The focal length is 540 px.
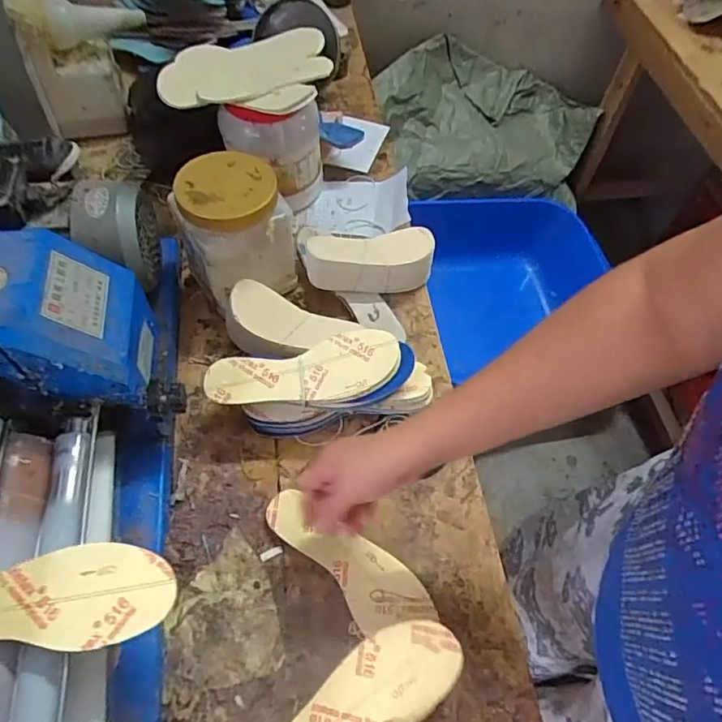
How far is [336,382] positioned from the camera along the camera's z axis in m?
0.594

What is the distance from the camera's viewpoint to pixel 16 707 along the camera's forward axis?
0.401 m

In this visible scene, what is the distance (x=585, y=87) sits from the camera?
4.808 ft

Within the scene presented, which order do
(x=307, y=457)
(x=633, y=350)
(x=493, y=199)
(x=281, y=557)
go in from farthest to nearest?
(x=493, y=199)
(x=307, y=457)
(x=281, y=557)
(x=633, y=350)

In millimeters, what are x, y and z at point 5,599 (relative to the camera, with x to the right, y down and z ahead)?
(-270, 180, 407)

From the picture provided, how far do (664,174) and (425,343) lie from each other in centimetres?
130.5

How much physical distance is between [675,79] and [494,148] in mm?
458

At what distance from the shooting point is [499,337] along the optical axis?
61.98 inches

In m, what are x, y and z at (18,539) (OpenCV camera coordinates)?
(-0.286, 0.149, 0.448)

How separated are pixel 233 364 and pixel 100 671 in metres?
0.310

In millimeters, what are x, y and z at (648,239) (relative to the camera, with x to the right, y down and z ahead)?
(918, -387, 1713)

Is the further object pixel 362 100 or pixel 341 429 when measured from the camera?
pixel 362 100

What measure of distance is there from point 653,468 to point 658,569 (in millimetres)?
276

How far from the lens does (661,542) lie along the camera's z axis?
10.83 inches

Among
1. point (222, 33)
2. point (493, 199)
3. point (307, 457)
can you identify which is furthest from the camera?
point (493, 199)

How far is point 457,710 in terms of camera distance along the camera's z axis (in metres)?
0.512

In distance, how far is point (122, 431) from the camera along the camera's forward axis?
22.46 inches

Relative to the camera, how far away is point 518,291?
160.0cm

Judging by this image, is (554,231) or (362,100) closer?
(362,100)

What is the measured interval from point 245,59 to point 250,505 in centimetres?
54.1

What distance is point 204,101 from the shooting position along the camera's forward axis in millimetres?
674

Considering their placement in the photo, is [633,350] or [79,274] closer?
[633,350]

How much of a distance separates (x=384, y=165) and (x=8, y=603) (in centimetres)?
80.1
